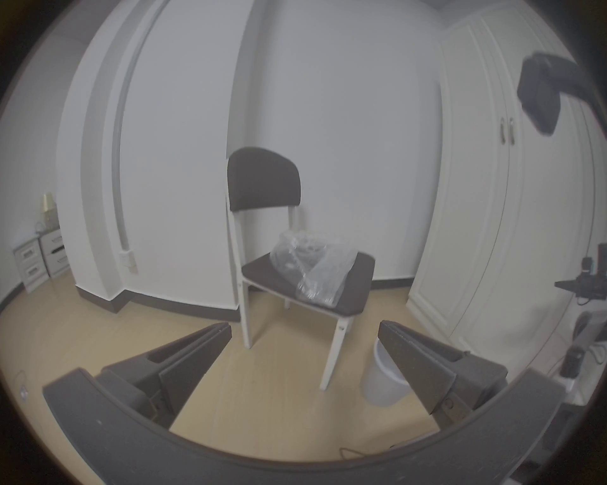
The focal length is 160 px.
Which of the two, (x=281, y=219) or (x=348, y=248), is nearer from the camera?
(x=348, y=248)

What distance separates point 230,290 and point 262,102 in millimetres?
987

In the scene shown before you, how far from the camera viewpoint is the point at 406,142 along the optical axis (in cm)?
81.4

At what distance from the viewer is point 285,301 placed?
35.60 inches

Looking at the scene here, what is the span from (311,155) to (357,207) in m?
0.40

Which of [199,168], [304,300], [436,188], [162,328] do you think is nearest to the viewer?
[304,300]

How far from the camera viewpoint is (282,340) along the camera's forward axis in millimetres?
715

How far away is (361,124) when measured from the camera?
2.532 ft

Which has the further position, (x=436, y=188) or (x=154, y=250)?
(x=436, y=188)

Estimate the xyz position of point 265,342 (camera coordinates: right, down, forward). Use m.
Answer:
(-0.175, 0.473, 0.689)

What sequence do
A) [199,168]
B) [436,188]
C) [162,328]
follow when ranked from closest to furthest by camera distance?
[199,168]
[162,328]
[436,188]

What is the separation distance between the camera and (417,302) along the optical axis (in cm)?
85.6

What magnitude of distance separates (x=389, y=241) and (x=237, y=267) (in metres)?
0.96

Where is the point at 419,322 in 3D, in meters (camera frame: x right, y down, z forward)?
(0.731, 0.494, 0.816)

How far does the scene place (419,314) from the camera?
0.83m

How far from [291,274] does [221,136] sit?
0.57 m

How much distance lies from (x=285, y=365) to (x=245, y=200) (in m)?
0.66

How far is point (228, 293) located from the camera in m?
0.73

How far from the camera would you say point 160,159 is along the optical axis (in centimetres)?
50.7

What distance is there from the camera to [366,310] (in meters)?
0.94

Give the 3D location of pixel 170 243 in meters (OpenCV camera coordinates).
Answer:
(-0.609, 0.003, 0.631)

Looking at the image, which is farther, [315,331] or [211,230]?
[315,331]

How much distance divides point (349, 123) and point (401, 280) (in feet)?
3.81
